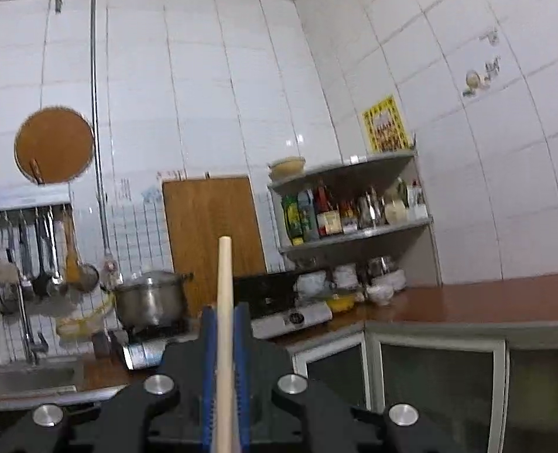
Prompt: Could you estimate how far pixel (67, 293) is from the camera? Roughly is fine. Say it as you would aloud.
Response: One hundred twenty-two centimetres.

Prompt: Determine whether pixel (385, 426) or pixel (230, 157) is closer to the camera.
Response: Pixel (385, 426).

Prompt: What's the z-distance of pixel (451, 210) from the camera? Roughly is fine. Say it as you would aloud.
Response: One hundred forty-nine centimetres.

